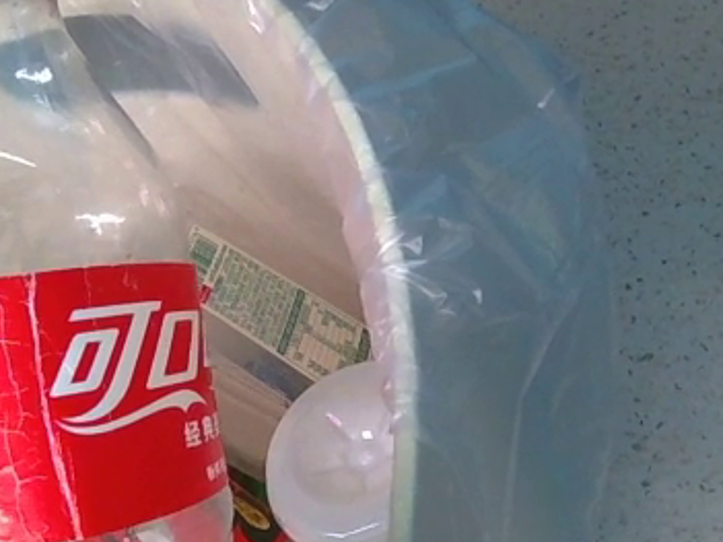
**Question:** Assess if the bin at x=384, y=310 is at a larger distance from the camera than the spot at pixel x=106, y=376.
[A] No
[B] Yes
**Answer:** [A] No

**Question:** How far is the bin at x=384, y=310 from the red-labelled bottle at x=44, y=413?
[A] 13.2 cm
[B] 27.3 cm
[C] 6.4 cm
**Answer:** [C] 6.4 cm

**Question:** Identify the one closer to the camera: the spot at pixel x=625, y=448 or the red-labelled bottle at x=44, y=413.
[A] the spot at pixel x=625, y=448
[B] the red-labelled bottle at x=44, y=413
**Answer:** [B] the red-labelled bottle at x=44, y=413

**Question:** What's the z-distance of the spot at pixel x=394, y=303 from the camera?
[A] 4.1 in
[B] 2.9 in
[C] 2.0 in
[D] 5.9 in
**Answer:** [A] 4.1 in

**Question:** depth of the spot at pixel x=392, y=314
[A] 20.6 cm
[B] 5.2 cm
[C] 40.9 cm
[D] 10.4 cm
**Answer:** [D] 10.4 cm

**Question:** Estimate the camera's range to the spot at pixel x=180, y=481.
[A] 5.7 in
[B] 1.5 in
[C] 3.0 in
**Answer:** [A] 5.7 in

